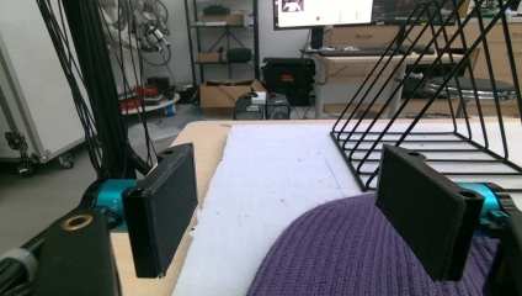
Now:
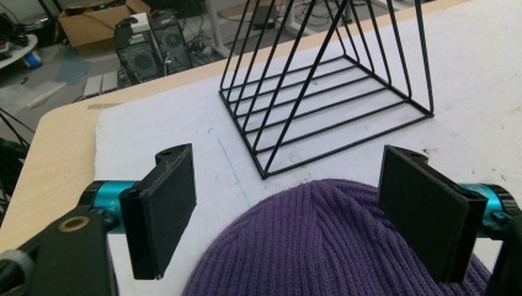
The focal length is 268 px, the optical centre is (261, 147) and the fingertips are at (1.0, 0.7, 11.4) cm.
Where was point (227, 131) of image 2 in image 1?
[334, 156]
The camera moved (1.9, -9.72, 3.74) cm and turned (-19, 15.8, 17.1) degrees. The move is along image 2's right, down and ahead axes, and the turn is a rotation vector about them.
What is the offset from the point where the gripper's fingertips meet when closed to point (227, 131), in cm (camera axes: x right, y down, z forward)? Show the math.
In image 1: (334, 156)
Lens distortion: small
Without the rotation = (334, 156) rotated by (19, -15.8, -17.1) degrees = (246, 55)
Shift in y = 55 - 131 = -76 px
Pixels from centre = 55 - 147 = -92 px
Depth = (focal length × move down - pixels from centre × move ahead) / shift = (268 × (-9.72) - (-92) × 3.74) / (-76) = (-2604.96 - (-344.08)) / (-76) = -2260.88 / (-76) = 29.7 cm
Right of the camera = (x - centre x) × depth / focal length = (227 - 261) × 29.7 / 268 = -3.8 cm
Down from the camera = (y - centre y) × depth / focal length = (131 - 147) × 29.7 / 268 = -1.8 cm
From the fingertips = (right, down, depth) - fingertips = (-3.8, -1.8, 29.7) - (1.0, 0.7, 11.4) = (-4.8, -2.5, 18.3) cm
Would closing now pinch that exact spot? no
